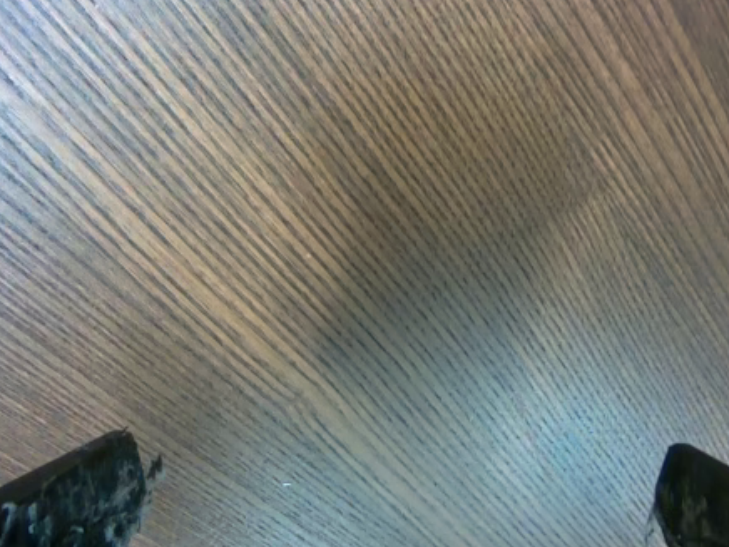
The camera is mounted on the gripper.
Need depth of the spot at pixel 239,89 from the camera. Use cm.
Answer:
11.5 centimetres
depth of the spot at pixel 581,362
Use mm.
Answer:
150 millimetres
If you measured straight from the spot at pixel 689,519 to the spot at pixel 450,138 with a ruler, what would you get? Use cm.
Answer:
8.7 centimetres
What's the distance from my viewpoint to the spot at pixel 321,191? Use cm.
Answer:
12.5 centimetres
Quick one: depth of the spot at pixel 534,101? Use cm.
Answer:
12.0 centimetres
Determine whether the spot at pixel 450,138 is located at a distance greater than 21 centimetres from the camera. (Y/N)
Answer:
N
